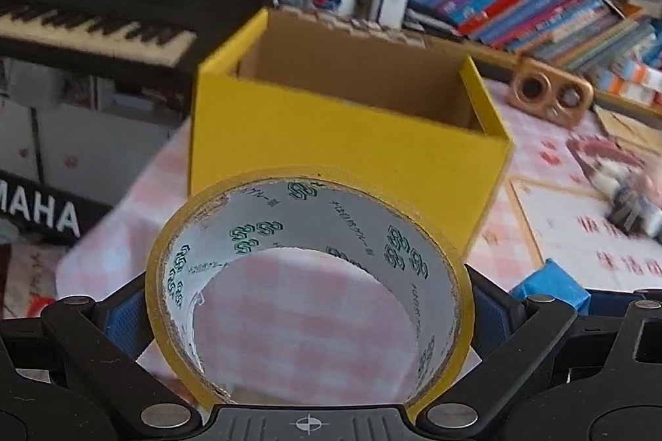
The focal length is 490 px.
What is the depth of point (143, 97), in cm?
108.0
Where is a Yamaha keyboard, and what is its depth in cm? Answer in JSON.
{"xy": [22, 17], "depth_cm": 68.2}
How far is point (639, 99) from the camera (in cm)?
86.7
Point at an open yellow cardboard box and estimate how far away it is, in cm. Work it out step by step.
Pixel: (349, 129)
Edge pixels: (193, 85), (505, 169)
Apparent size = sqrt((505 - 193)^2 + (169 - 85)^2) = 323 px
True size: about 24.0 cm
Depth = focal length * true size / apparent size = 490 * 24.0 / 323 = 36.4 cm
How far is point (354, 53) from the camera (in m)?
0.536
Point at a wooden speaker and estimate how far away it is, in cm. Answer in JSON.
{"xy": [552, 96], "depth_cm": 72.0}
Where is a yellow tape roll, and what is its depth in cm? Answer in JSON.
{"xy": [310, 227], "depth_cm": 15.4}
